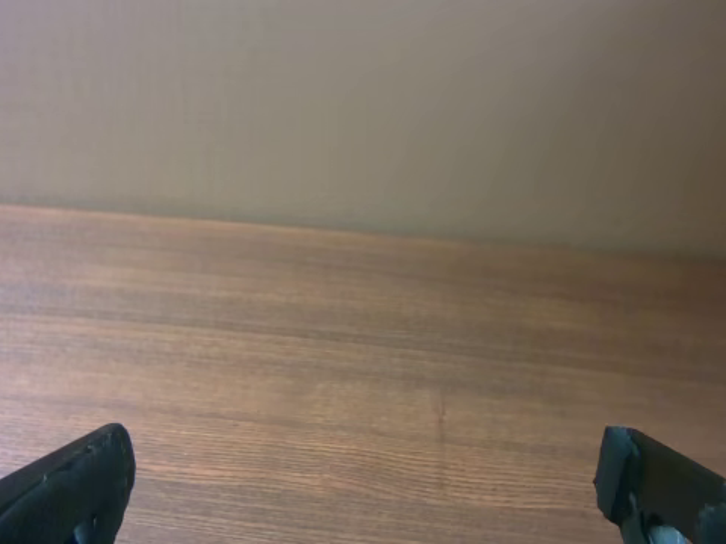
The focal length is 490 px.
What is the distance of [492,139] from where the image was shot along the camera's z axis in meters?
0.580

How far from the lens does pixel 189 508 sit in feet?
0.896

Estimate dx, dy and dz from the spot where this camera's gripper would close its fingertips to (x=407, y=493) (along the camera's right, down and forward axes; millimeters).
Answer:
(25, 97, 195)

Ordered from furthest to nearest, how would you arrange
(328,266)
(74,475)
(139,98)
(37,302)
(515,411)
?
(139,98) > (328,266) > (37,302) > (515,411) > (74,475)

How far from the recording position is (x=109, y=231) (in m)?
0.579

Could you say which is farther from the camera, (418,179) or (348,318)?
(418,179)

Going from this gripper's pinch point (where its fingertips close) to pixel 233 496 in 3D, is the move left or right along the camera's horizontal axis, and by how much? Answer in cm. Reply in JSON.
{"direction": "left", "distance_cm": 7.6}

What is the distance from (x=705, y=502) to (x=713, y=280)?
0.629m

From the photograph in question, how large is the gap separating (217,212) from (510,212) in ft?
1.238

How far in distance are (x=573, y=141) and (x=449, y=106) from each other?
0.156 metres

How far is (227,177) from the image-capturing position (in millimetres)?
616

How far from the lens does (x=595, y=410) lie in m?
0.362

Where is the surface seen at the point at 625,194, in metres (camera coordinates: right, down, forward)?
(0.329, -0.098, 0.605)

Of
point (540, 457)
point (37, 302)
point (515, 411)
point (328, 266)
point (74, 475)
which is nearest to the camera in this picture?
point (74, 475)

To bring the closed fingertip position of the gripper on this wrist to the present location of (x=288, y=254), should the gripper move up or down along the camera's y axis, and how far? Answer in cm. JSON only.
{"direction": "up", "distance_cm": 5.4}

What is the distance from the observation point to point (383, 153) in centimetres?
59.4

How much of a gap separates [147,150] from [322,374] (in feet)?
1.295

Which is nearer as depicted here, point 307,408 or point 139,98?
point 307,408

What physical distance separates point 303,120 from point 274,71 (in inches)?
2.40

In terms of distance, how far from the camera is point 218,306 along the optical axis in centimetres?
45.4

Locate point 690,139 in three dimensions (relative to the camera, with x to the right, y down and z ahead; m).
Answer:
(0.390, -0.157, 0.569)

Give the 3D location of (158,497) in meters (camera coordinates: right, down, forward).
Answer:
(-0.115, 0.127, 0.278)

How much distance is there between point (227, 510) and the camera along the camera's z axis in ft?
0.897

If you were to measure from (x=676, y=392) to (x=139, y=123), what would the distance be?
62.1cm

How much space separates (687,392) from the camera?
389 mm

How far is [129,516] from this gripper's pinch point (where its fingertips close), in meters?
0.236
